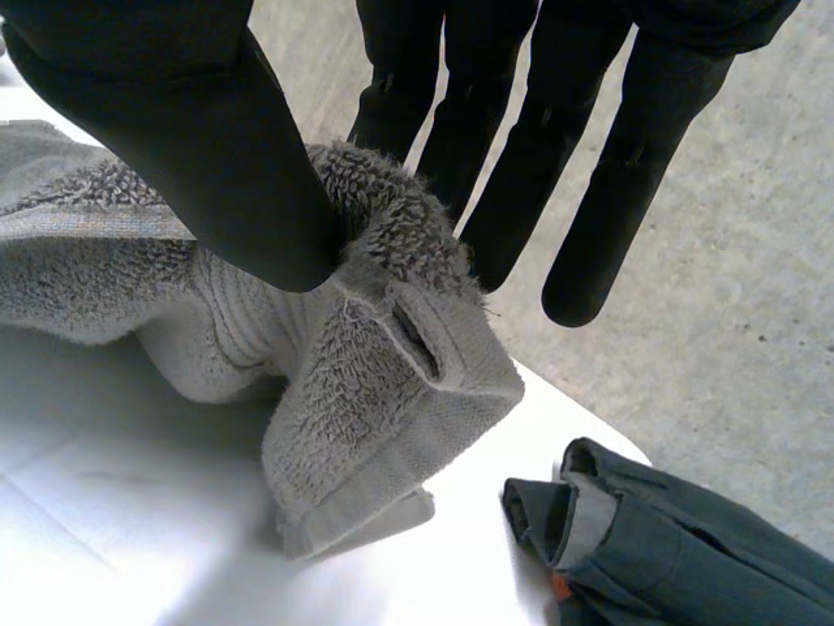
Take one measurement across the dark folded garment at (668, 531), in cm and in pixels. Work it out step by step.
Actual span ≈ 19.5 cm
Edge pixels: (512, 531), (779, 531)
Span in the image = 779 − 512 = 267 px
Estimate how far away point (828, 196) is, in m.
0.56
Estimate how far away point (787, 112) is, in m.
0.56
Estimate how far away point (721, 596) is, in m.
0.31
